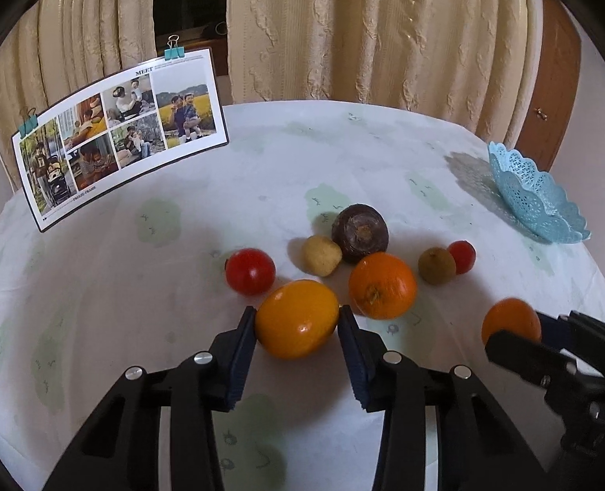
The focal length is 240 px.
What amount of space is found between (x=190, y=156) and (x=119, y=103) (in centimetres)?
12.6

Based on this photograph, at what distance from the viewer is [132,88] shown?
0.188 m

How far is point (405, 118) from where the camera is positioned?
0.412 metres

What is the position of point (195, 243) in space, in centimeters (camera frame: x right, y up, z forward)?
(-8.2, 0.2, 17.3)

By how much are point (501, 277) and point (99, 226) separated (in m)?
0.393

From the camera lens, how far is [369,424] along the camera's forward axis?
0.096m

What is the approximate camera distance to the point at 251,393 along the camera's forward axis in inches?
4.14

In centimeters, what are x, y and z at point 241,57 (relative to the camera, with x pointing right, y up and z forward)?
(-14.5, 46.0, 44.0)

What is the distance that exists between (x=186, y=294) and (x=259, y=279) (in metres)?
0.053

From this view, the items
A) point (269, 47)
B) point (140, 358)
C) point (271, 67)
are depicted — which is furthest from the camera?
point (271, 67)

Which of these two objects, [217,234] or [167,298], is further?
[217,234]

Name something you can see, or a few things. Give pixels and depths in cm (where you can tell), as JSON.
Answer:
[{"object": "red tomato", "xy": [250, 271], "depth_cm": 13.3}, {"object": "small tomato", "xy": [462, 256], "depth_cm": 15.3}, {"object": "brown-green fruit", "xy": [436, 265], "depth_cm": 14.7}, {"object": "yellow-orange fruit", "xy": [296, 319], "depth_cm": 10.2}, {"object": "photo card", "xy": [120, 137], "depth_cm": 20.6}, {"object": "wooden cabinet", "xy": [551, 90]}]

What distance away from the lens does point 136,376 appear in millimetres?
59

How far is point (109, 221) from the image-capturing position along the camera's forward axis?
187 millimetres

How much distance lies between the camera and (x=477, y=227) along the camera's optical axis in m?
0.207

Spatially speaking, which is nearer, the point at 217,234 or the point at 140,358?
the point at 140,358

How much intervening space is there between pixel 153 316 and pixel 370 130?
1.263 feet

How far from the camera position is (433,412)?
0.317 ft
